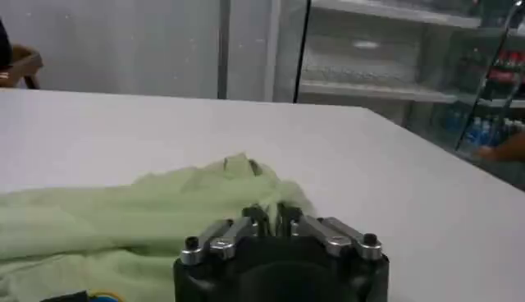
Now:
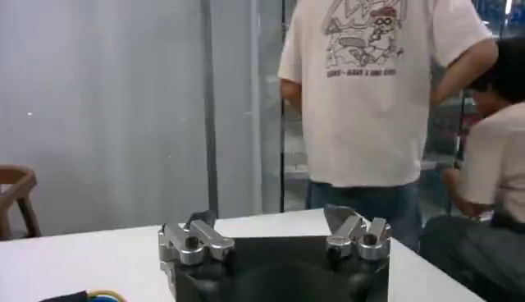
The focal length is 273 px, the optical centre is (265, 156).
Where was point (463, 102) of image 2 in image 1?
[506, 35]
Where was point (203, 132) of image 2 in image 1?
[215, 38]
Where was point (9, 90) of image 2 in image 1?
out of view
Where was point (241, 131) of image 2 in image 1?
[256, 42]
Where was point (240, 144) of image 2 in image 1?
[254, 57]
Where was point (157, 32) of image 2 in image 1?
out of view
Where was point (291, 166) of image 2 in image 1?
[307, 80]
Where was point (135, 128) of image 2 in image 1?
[144, 23]
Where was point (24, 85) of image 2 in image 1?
out of view
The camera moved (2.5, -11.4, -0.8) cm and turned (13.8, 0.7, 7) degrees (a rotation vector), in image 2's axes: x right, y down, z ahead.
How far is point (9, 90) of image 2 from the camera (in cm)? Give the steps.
In image 1: out of view, so can't triangulate
Estimated depth ≈ 155.8 cm
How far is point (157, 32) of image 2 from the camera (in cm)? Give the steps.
In image 1: out of view, so can't triangulate
Estimated depth ≈ 170.2 cm
